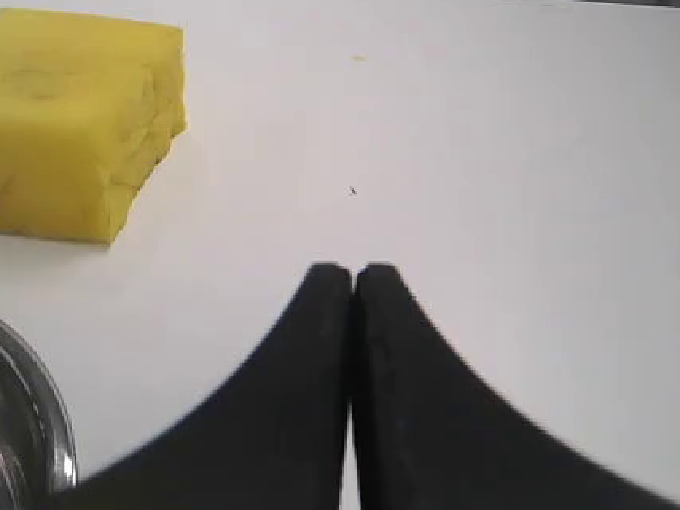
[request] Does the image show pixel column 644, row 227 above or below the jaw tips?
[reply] above
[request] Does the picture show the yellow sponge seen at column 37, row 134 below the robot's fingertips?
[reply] no
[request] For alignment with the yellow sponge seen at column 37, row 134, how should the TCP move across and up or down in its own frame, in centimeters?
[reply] left 13.9 centimeters and down 5.0 centimeters
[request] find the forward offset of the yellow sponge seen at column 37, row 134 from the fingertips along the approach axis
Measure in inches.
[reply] around 9.5 inches
